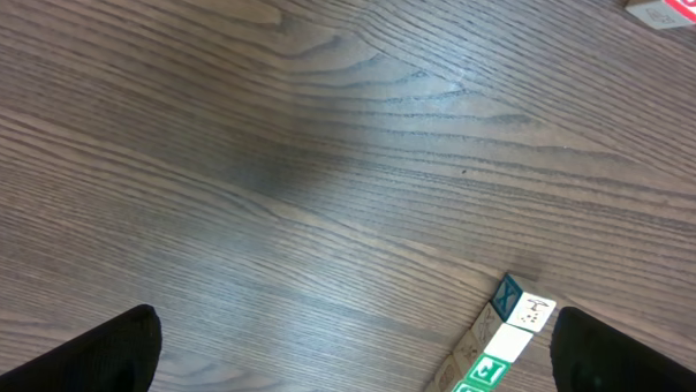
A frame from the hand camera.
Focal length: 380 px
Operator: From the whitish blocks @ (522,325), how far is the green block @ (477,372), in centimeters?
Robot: roughly 5.4 centimeters
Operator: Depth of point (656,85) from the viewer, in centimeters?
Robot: 26.6 centimeters or so.
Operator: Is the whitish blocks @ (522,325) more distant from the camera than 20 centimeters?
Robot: yes
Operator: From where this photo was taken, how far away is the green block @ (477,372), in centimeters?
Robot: Roughly 30.1 centimeters from the viewpoint.
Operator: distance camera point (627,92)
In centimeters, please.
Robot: Maybe 26.7 centimeters.
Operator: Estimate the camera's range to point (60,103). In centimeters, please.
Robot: About 25.1 centimeters from the camera.
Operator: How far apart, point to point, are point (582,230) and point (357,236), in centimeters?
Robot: I'd say 18.3 centimeters.
